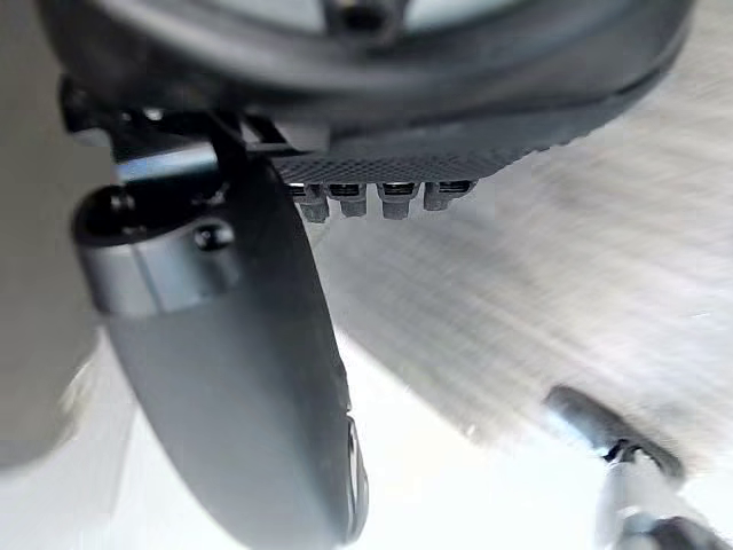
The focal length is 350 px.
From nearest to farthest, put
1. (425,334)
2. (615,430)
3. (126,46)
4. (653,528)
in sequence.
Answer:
1. (126,46)
2. (653,528)
3. (615,430)
4. (425,334)

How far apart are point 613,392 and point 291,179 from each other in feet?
2.17

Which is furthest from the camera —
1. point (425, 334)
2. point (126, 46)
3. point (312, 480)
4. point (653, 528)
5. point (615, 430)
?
point (425, 334)

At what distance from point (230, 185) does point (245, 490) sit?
0.05 meters

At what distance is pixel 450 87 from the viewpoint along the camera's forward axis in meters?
0.05

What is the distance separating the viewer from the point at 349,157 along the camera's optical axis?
68 millimetres

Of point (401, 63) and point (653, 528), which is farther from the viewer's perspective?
point (653, 528)

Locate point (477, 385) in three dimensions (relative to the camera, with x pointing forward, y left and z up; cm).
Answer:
(68.8, -20.9, -21.1)

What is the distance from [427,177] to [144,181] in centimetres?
6.0

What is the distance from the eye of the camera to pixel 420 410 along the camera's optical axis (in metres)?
0.76

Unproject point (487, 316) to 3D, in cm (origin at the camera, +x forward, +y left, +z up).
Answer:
(67.5, -22.5, -7.3)

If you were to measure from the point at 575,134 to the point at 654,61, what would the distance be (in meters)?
0.01

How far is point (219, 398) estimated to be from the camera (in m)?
0.05

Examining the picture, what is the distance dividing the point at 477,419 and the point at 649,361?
311 millimetres

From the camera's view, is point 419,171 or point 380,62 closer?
point 380,62

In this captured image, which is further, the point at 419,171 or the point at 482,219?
the point at 482,219

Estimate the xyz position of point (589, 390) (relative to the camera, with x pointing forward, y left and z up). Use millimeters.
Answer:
(577, -363, -185)

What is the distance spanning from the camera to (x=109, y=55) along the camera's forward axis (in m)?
0.04

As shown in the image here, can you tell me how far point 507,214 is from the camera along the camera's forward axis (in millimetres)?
648

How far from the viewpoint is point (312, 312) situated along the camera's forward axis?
0.06 m

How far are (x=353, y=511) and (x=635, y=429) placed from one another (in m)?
0.65

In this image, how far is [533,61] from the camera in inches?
1.80

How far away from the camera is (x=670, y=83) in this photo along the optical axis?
0.51m
